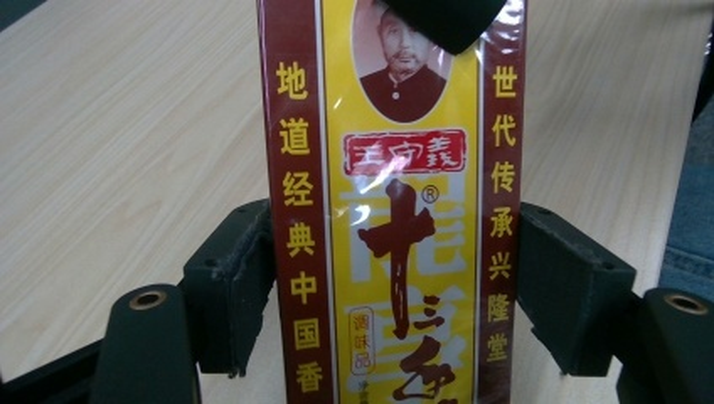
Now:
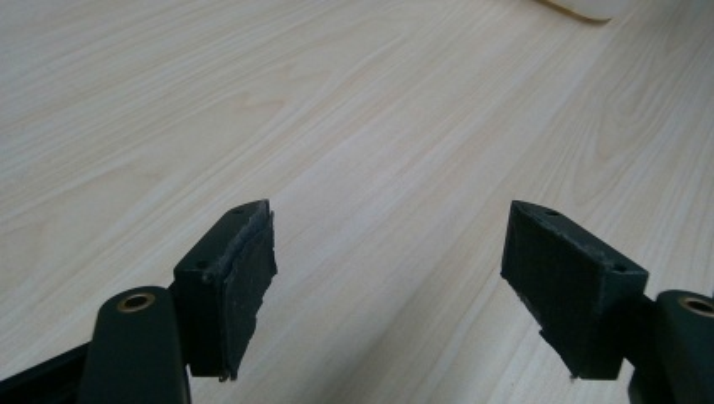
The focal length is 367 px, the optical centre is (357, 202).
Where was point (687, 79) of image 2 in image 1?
[613, 19]
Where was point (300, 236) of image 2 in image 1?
hidden
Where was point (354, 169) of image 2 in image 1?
hidden
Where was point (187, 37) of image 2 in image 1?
[76, 155]
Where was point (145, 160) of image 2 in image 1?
[34, 310]
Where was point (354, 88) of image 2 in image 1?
[232, 160]
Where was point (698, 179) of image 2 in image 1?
[629, 153]
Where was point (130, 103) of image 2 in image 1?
[23, 248]
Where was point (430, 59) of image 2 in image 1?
hidden
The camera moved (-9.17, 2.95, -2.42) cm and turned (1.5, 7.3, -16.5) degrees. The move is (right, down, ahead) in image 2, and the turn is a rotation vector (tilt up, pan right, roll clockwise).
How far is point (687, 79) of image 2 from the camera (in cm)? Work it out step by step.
Same point in image 1: (613, 19)
Lens distortion: small
With the camera's turn undone = (613, 19) rotated by (-1.5, -7.3, 16.5) degrees = (582, 111)
Shift in x = 582 - 687 = -105 px
Pixels from centre = 582 - 357 = 225 px
Depth = (focal length * move right - pixels from centre * move ahead) / shift = (367 * (-9.17) - 225 * (-2.42)) / (-105) = (-3365.39 - (-544.5)) / (-105) = -2820.89 / (-105) = 26.9 cm
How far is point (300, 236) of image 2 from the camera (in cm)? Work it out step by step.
Same point in image 1: hidden, so can't triangulate
Depth by eye: about 17.3 cm
